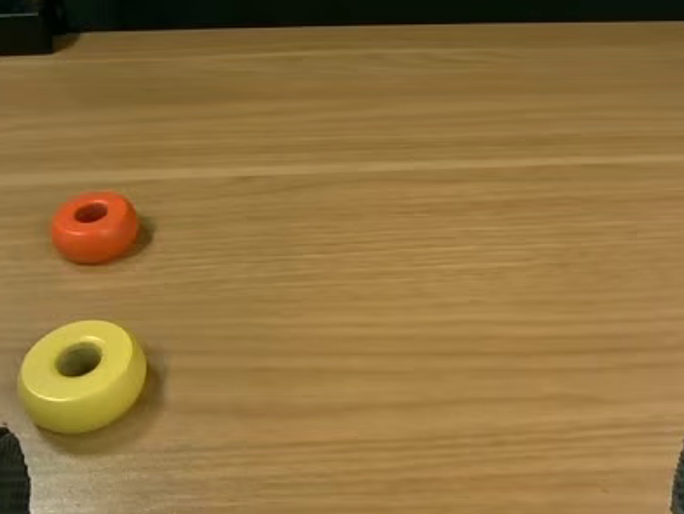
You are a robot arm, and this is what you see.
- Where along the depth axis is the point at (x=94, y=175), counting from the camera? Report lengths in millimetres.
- I'd say 411 millimetres.
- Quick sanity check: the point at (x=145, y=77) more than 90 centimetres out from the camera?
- no
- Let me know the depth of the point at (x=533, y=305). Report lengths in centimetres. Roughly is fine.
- That's 32 centimetres.
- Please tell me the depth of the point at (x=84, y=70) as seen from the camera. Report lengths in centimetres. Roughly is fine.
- I'd say 52 centimetres.
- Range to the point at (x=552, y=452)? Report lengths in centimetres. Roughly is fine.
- Maybe 26 centimetres.
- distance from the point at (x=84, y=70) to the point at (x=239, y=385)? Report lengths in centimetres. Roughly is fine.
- My estimate is 35 centimetres.
